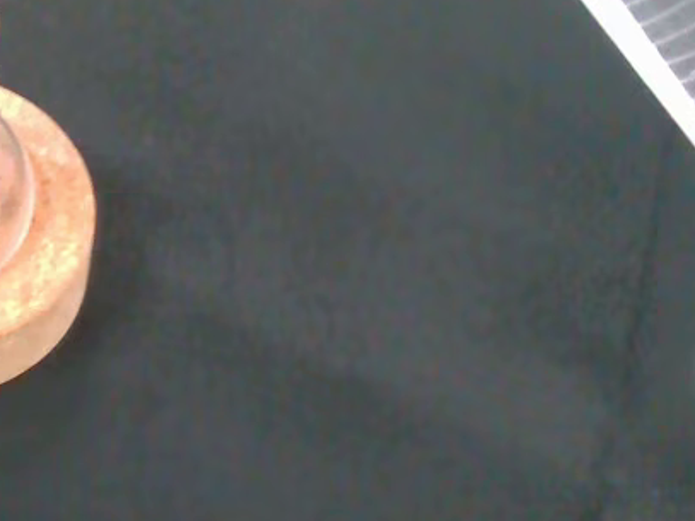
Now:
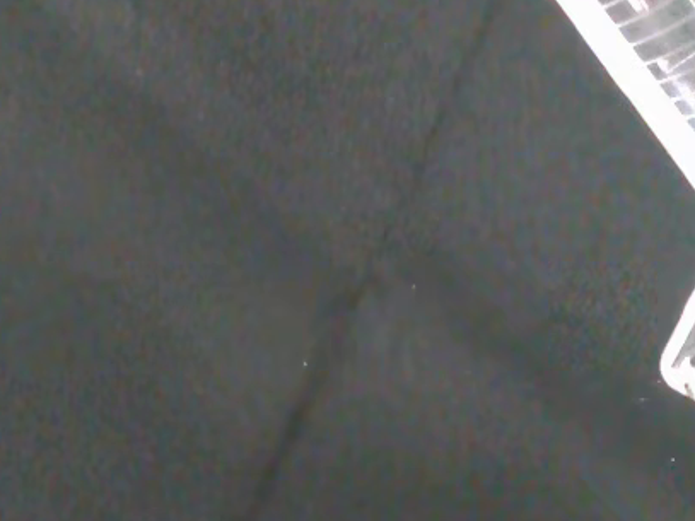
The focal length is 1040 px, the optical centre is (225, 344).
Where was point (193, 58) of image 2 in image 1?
[385, 334]
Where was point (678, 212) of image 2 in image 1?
out of view
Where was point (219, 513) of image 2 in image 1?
out of view
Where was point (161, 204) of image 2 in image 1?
[386, 472]
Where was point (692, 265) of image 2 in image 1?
out of view
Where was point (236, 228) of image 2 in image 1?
[462, 477]
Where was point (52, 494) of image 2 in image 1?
out of view
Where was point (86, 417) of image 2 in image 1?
out of view
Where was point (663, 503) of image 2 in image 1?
out of view
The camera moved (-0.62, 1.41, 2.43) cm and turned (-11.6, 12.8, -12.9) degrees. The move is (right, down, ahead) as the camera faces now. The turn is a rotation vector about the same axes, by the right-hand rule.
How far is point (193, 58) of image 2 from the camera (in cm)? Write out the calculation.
In image 1: (385, 334)
Lens distortion: small
Corrected for the turn = (385, 334) rotated by (11.6, -12.8, 12.9) degrees = (176, 133)
Disparity in y = 133 - 58 = 75 px
Pixels from centre = 133 - 344 = -211 px
Depth = (focal length * move down - pixels from centre * move ahead) / disparity = (1040 * 1.41 - (-211) * 2.43) / 75 = (1466.4 - (-512.73)) / 75 = 1979.13 / 75 = 26.4 cm
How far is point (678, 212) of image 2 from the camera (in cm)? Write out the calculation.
In image 1: out of view, so can't triangulate
Depth ~ 35.3 cm
